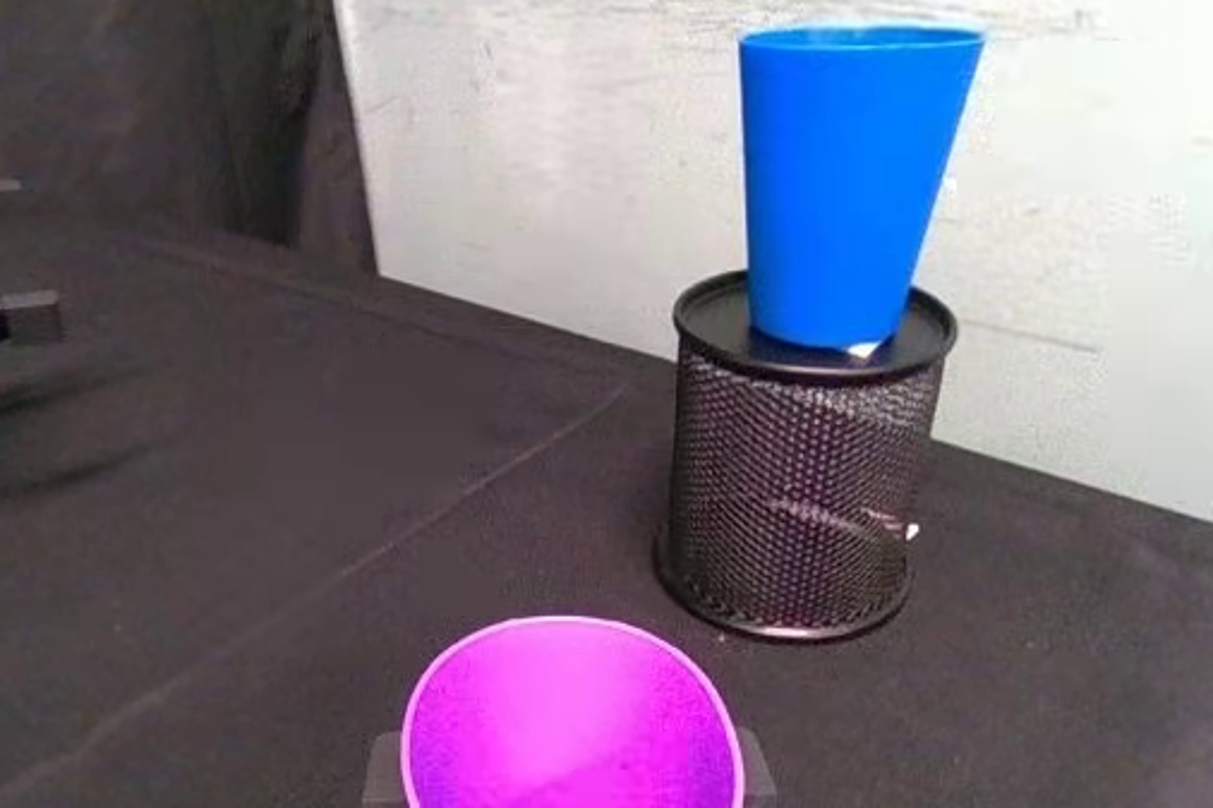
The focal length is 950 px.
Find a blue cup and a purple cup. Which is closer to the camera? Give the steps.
Blue cup: at (849, 109), depth ~ 23.7 cm
Purple cup: at (574, 775), depth ~ 17.2 cm
Comparison: 17.2 < 23.7
Closer: purple cup
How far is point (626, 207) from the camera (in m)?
0.82
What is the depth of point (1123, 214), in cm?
56.2
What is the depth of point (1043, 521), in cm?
36.2
